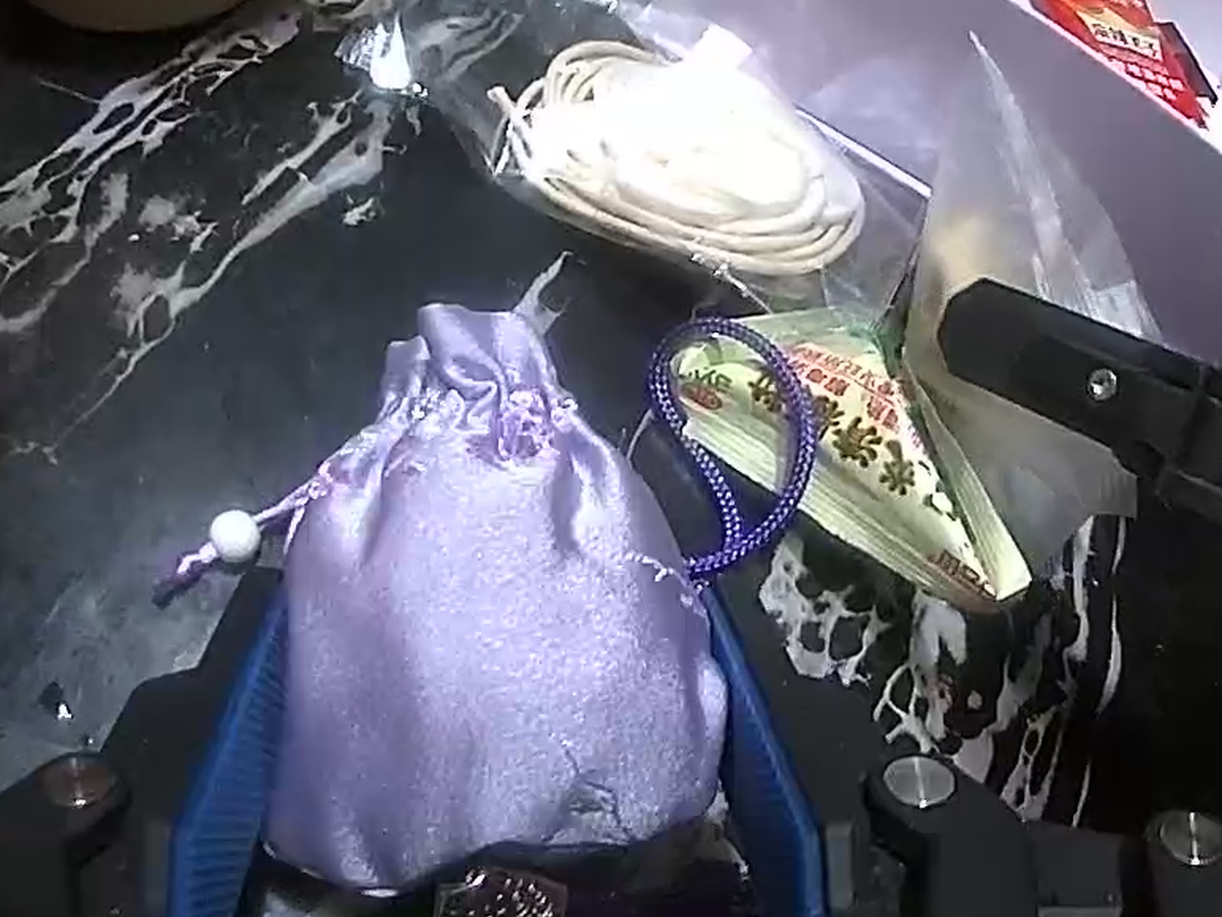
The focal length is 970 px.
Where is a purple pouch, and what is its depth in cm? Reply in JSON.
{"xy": [491, 631], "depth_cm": 9.7}
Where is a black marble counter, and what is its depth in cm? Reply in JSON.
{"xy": [113, 379], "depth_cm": 15.6}
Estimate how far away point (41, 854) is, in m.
0.065
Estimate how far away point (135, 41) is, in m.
0.204
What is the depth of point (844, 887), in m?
0.066
